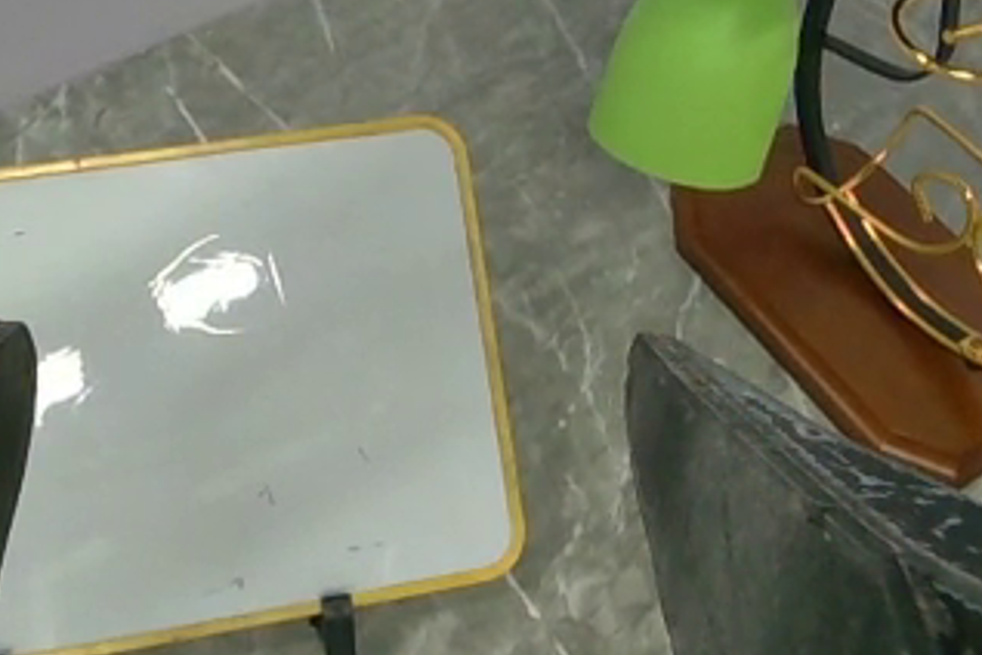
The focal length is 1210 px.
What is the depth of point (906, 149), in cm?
71.9
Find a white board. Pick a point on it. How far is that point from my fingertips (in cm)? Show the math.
Where the fingertips would meet: pixel (349, 359), depth ≈ 14.9 cm
White board: pixel (270, 421), depth ≈ 53.2 cm
Ahead = object depth - fingertip depth = 53.2 - 14.9 = 38.3 cm
Right of the fingertips ≈ -3.2 cm
Down from the fingertips ≈ 7.6 cm
Distance = sqrt(ahead^2 + right^2 + down^2) = sqrt(38.3^2 + (-3.2)^2 + 7.6^2) = 39.2 cm
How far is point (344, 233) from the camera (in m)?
0.545
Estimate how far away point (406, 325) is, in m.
0.546
